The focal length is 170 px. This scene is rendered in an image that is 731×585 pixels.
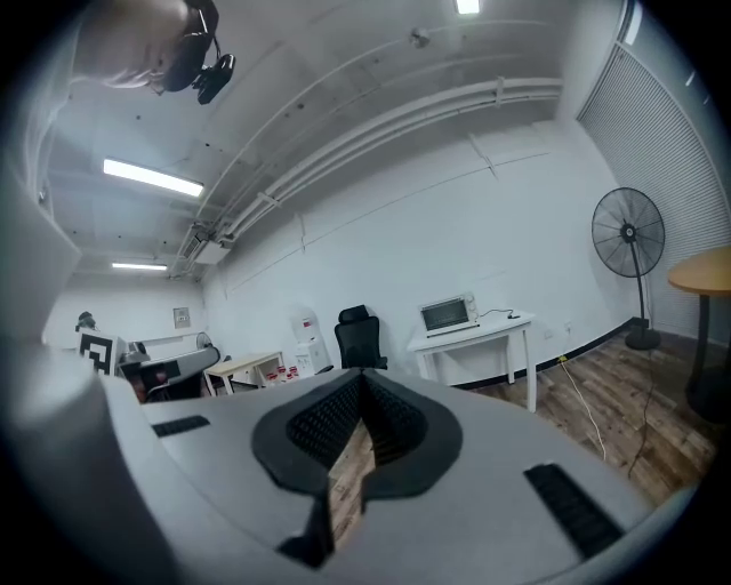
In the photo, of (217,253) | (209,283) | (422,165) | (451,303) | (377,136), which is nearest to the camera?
(451,303)

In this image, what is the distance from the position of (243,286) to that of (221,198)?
5.514ft

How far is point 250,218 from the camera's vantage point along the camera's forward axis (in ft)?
7.104

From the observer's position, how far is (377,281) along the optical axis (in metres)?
1.842

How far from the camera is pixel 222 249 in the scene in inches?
107.57

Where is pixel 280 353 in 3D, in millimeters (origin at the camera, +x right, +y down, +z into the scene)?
(-1341, 1042, 2455)

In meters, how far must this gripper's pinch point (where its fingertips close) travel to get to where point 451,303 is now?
1.206

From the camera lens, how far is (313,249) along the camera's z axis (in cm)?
219.6

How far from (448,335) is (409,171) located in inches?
68.22

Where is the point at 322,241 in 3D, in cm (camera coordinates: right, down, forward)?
(-55.4, -58.6, 213.8)

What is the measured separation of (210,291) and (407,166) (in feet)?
17.232

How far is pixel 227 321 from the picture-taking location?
323.8 centimetres

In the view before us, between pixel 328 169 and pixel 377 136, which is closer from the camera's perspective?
pixel 377 136

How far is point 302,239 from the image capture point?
7.513 ft

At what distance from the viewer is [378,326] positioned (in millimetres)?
1745

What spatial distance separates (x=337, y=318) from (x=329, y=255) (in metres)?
0.777

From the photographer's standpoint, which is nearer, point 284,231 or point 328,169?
point 328,169

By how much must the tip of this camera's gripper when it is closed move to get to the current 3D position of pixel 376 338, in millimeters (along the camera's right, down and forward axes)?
(113, 467, 1593)

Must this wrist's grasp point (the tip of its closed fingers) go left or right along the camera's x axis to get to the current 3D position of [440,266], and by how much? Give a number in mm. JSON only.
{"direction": "right", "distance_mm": 725}

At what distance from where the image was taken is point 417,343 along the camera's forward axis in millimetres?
1184

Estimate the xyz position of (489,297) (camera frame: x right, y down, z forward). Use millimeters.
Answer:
(1146, 96, 1403)

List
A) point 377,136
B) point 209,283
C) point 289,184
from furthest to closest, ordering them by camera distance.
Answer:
point 209,283
point 289,184
point 377,136

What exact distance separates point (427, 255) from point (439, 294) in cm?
39.6

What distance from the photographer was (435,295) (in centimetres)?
160.3

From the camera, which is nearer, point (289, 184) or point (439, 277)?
point (439, 277)

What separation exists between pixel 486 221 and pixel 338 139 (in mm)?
1631

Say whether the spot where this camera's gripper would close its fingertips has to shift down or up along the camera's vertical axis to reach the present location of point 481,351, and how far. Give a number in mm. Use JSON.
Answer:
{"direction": "down", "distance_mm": 559}
